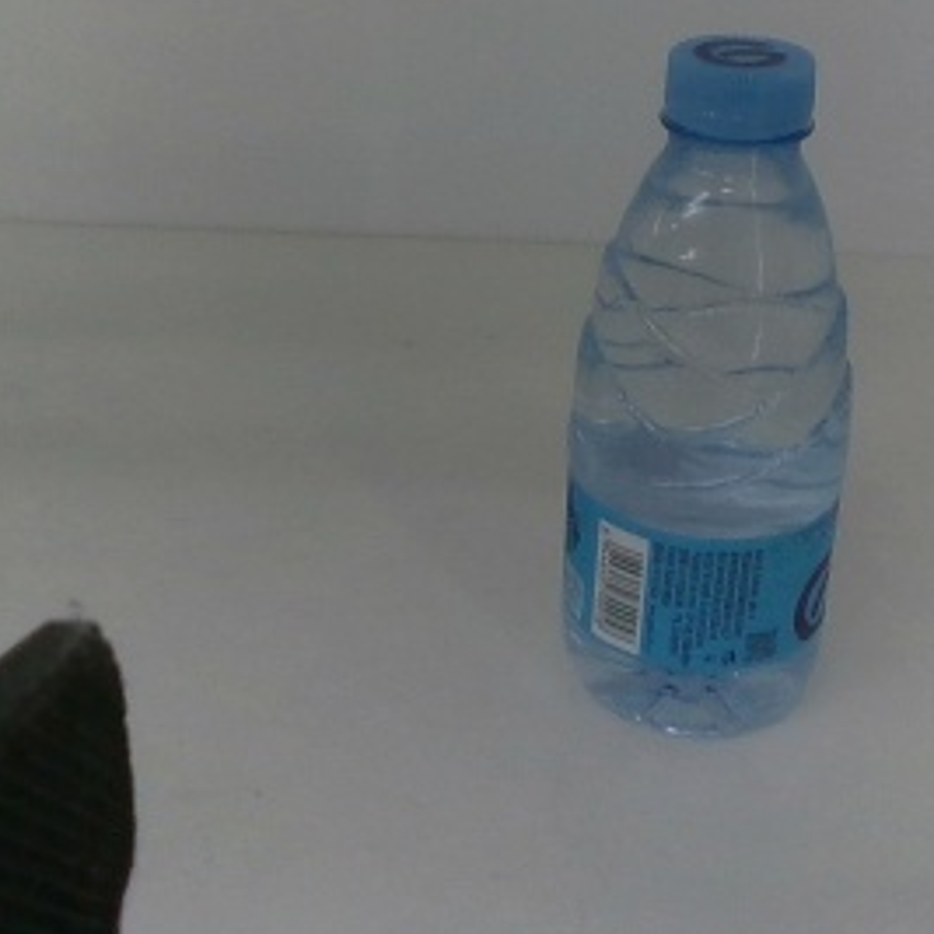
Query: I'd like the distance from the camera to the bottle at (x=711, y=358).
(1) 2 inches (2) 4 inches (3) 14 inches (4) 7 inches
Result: 3
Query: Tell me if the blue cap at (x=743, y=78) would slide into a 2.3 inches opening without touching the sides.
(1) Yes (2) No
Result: 1
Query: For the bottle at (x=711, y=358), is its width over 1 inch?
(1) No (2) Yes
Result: 2
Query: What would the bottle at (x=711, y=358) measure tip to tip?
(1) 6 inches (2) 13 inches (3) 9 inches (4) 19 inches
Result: 1
